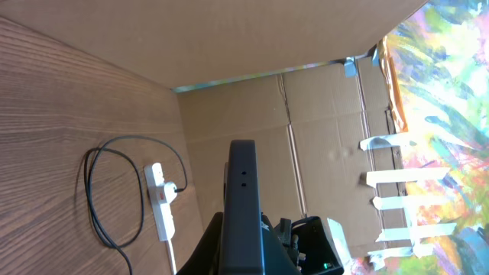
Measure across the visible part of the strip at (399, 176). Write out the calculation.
True size ≈ 31.3 cm
Endpoints: (366, 179), (446, 173)
Size in the image = √((446 - 366)² + (179 - 173)²) = 80 px
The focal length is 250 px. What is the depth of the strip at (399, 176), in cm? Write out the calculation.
Distance = focal length × true size / size in the image = 250 × 31.3 / 80 = 97.8 cm
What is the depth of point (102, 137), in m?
0.496
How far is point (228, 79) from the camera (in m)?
0.966
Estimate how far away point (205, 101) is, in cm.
102.7
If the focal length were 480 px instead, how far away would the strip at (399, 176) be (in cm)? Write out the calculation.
Distance = focal length × true size / size in the image = 480 × 31.3 / 80 = 187.8 cm
